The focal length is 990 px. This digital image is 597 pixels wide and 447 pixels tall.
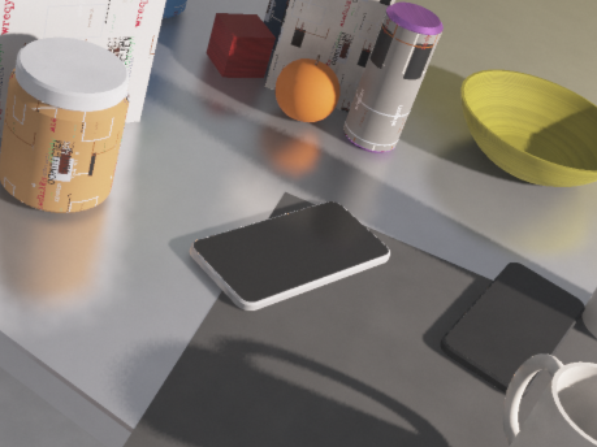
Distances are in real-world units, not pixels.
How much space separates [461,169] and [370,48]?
14.5cm

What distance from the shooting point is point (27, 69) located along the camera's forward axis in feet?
2.223

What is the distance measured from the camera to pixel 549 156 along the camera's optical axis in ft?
3.329

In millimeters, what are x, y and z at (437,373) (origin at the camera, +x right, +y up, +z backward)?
(100, -108, -712)

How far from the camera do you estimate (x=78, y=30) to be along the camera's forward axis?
2.504ft

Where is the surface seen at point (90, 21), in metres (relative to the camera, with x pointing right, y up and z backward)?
(-0.161, 0.156, -0.764)

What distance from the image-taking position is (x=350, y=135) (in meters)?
0.926

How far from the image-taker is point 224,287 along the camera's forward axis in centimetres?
71.3

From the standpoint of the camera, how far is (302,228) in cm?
79.1

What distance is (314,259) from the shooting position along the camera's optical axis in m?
0.763

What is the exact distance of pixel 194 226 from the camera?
767mm

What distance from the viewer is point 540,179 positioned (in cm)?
93.1

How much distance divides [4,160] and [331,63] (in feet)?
1.151

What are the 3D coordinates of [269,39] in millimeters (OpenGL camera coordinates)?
(-28, 178, -957)
